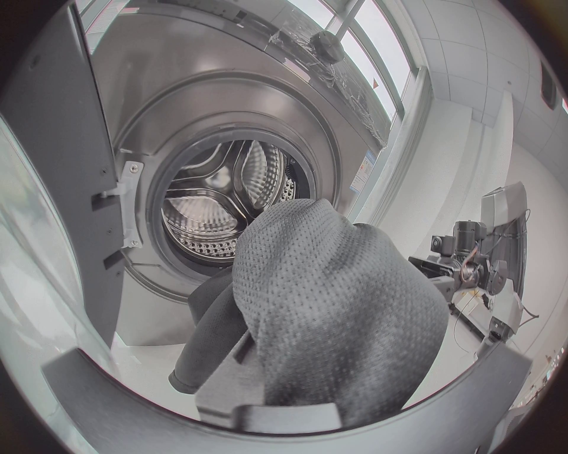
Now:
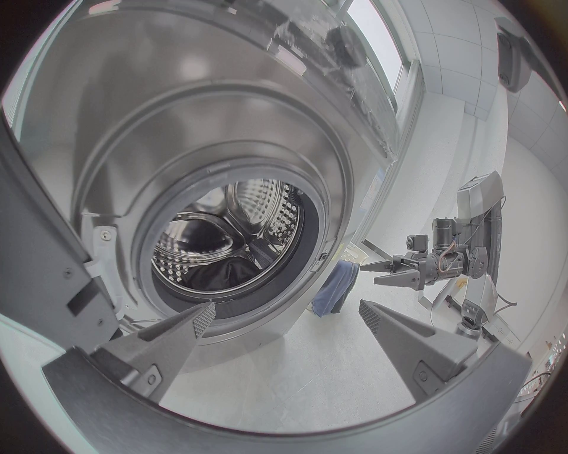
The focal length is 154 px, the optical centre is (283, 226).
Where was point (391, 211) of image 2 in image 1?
[396, 215]
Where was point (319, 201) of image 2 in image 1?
[309, 170]
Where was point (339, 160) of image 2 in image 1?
[326, 136]
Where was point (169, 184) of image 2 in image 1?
[190, 135]
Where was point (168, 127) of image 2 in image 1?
[195, 97]
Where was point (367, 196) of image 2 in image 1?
[359, 178]
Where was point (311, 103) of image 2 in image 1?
[298, 88]
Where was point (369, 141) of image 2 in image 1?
[354, 124]
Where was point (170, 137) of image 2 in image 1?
[196, 104]
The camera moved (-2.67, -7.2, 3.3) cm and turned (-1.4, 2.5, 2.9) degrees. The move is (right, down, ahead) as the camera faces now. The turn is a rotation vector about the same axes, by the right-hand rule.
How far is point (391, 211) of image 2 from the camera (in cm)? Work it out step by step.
Match in image 1: (396, 215)
Lens distortion: too large to triangulate
Estimated depth ≈ 201.7 cm
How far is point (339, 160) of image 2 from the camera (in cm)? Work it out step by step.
Match in image 1: (326, 136)
Lens distortion: too large to triangulate
Estimated depth ≈ 21.3 cm
